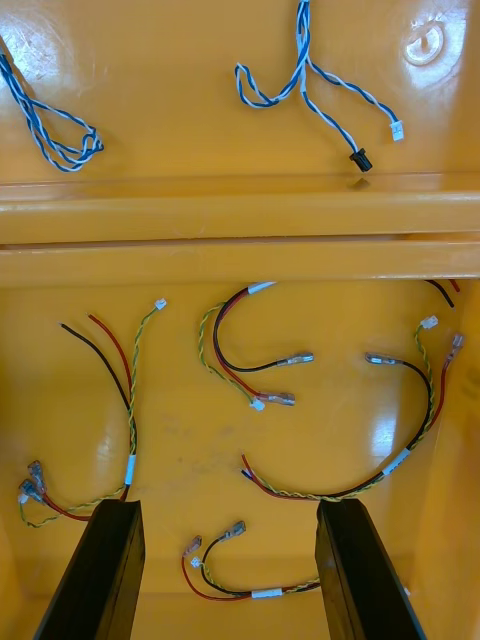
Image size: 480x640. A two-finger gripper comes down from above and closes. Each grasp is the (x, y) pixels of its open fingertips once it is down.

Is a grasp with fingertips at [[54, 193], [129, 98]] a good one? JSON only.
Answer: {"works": false, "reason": "slips"}

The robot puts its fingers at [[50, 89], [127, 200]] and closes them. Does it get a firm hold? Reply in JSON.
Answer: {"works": true}

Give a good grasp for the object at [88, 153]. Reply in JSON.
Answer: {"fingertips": [[63, 119], [105, 182]]}

